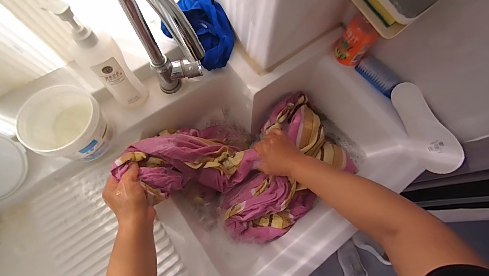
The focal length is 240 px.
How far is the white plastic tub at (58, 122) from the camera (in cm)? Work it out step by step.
Endpoints: (16, 123), (111, 124)
Actual size ≈ 18.1 cm
Apparent size = √((111 − 16)² + (124 − 123)²) = 95 px
Depth = focal length × actual size ÷ apparent size = 240 × 18.1 ÷ 95 = 45.7 cm
